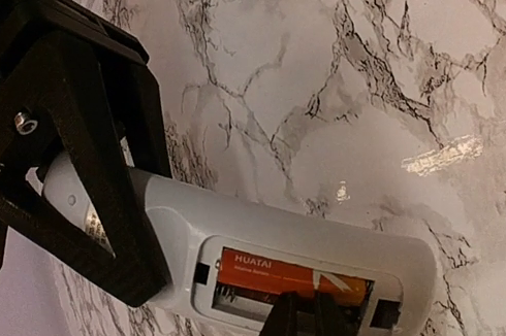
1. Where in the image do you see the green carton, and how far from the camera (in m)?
Not found
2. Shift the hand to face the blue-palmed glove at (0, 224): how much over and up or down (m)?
Not in frame
